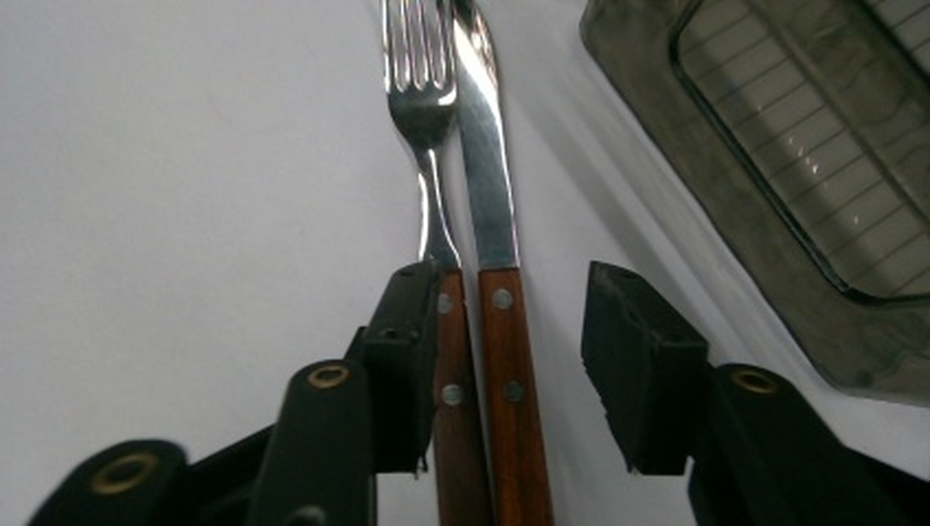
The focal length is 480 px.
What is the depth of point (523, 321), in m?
0.143
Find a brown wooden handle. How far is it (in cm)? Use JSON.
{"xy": [520, 476], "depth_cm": 13.4}
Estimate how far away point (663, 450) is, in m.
0.075
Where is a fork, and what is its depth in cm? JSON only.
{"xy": [415, 25], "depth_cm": 16.8}
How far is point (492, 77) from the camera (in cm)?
16.3
